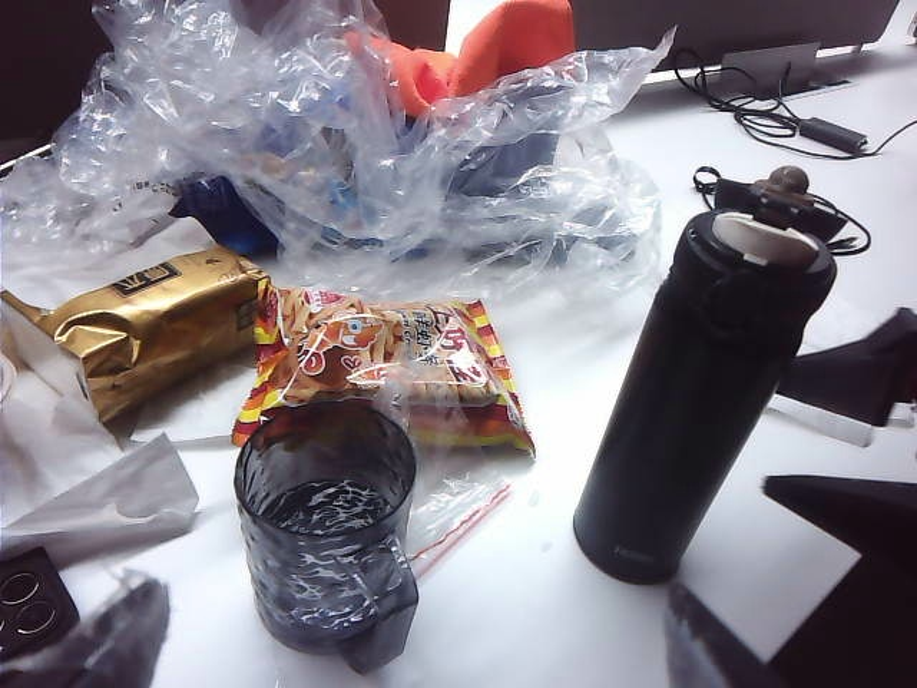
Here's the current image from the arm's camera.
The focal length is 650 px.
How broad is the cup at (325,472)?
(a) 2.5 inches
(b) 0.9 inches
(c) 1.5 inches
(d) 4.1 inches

(a) 2.5 inches

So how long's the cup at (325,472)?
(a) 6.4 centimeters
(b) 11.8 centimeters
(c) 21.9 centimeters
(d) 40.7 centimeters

(b) 11.8 centimeters

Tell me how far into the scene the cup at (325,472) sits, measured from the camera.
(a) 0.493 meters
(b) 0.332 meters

(b) 0.332 meters

